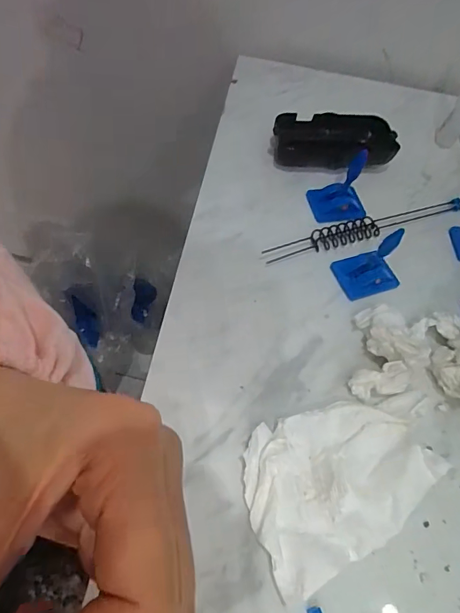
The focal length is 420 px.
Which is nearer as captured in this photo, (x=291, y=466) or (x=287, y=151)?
(x=291, y=466)

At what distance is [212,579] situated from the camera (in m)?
0.229

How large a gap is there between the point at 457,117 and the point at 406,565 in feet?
1.220

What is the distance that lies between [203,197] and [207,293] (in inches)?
3.66

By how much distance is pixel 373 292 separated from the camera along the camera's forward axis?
0.327m

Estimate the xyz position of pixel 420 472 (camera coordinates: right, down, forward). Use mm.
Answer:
(106, 93, 251)

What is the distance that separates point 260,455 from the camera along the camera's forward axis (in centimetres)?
25.3

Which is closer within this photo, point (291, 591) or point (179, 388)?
point (291, 591)

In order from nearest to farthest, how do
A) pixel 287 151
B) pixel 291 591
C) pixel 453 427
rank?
pixel 291 591
pixel 453 427
pixel 287 151

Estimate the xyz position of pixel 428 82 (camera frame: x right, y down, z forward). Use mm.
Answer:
(212, -241, 456)

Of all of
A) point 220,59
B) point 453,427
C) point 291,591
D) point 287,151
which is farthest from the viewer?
point 220,59

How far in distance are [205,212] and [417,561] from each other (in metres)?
0.268

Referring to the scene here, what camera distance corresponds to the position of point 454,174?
400 millimetres

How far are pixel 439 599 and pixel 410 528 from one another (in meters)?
0.033

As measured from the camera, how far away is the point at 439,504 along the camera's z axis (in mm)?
264

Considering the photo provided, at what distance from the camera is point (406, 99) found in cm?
44.6

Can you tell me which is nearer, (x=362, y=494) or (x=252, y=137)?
(x=362, y=494)

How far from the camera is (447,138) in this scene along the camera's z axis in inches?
16.29

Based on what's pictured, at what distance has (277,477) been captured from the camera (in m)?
0.251

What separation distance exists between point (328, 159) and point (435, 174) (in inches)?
4.01

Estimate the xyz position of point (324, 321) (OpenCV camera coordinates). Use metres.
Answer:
(0.068, 0.010, 0.312)

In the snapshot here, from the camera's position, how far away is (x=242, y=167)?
37.0 cm

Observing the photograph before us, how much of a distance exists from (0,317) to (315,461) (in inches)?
7.53
